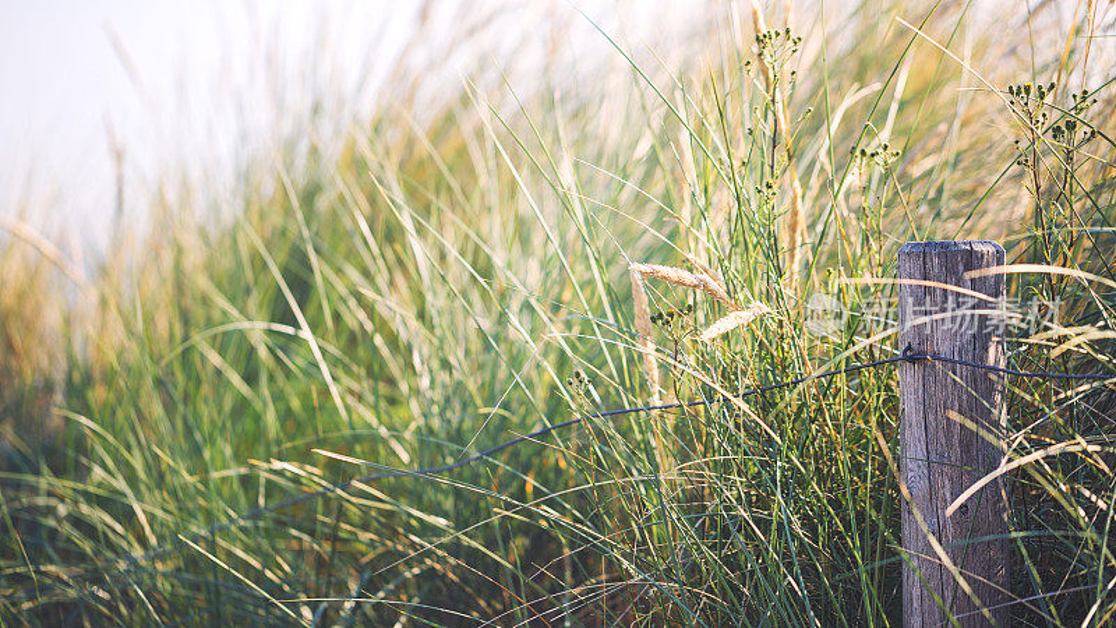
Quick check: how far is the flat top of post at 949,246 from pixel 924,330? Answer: 8.2 cm
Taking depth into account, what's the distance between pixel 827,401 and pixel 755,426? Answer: 8.3 cm
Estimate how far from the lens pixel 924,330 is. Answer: 91.2 cm
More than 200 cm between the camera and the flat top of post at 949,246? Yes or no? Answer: No
